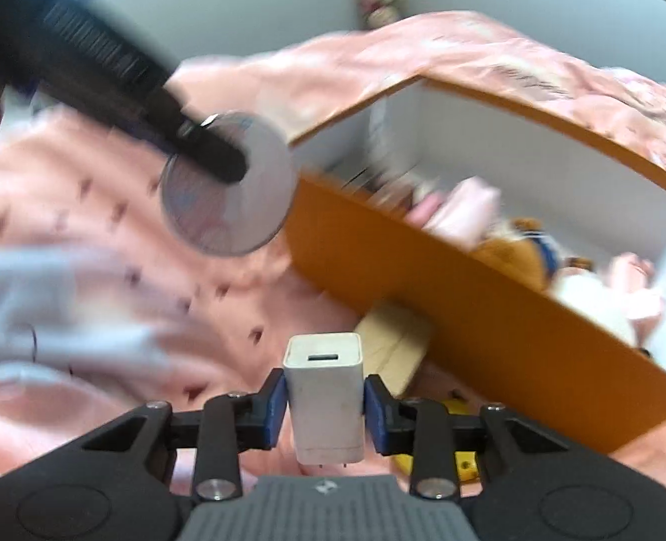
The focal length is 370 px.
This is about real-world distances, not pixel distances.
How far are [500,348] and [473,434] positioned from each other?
12.9cm

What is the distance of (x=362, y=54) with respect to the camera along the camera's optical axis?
733mm

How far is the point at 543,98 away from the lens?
583 millimetres

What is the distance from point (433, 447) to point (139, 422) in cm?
6.7

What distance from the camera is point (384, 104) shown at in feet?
1.033

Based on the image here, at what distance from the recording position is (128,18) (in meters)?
1.054

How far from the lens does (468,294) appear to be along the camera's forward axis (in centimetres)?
18.9

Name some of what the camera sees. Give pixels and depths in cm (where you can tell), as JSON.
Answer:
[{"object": "pink duvet", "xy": [108, 305]}, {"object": "discs", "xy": [233, 216], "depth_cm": 18.5}, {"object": "pale wooden block", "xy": [393, 346], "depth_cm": 20.4}, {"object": "box", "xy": [433, 285], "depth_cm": 20.5}, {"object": "white USB charger", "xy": [326, 381], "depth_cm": 11.6}]

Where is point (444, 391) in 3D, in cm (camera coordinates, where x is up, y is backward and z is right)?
(-7.8, -22.9, 7.4)

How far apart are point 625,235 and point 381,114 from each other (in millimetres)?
264

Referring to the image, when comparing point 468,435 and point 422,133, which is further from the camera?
point 422,133

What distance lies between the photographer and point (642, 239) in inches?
10.53

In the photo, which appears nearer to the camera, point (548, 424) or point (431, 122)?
point (548, 424)

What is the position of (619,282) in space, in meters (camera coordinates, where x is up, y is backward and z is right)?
(-0.006, -0.241, 0.235)

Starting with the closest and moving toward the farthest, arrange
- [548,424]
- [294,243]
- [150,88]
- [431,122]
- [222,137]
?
1. [150,88]
2. [222,137]
3. [548,424]
4. [294,243]
5. [431,122]

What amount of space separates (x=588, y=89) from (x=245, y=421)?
2.841ft

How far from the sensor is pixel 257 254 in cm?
32.1

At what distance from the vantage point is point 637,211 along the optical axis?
0.259 metres
